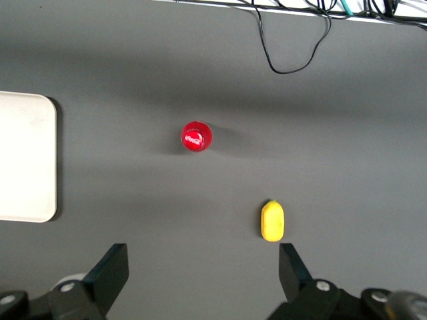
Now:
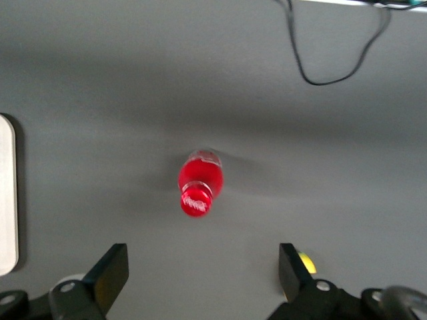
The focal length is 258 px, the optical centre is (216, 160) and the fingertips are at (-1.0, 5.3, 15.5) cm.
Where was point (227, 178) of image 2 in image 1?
[215, 143]
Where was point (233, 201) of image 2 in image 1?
[220, 161]
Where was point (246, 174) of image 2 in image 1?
[230, 140]
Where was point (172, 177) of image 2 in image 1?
[174, 144]
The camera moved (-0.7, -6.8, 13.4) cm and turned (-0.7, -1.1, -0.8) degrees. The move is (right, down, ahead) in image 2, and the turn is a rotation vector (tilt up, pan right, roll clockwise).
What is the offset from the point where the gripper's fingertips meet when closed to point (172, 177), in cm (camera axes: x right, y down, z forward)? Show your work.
In image 1: (174, 144)
Lens distortion: small
Corrected for the turn = (174, 144) rotated by (0.7, 1.1, 0.8) degrees = (179, 140)
Shift in y = 140 - 177 = -37 px
Pixels from centre = 140 - 160 = -20 px
Depth = (focal length * move down - pixels from centre * move ahead) / shift = (258 * (-6.8) - (-20) * 13.4) / (-37) = (-1754.4 - (-268)) / (-37) = -1486.4 / (-37) = 40.2 cm
Right of the camera = (x - centre x) * depth / focal length = (172 - 216) * 40.2 / 258 = -6.9 cm
Down from the camera = (y - centre y) * depth / focal length = (177 - 160) * 40.2 / 258 = 2.6 cm
From the fingertips = (right, down, depth) - fingertips = (-6.9, 2.6, 40.2) - (-1.0, 5.3, 15.5) = (-5.9, -2.7, 24.7) cm
Between the fingers? no
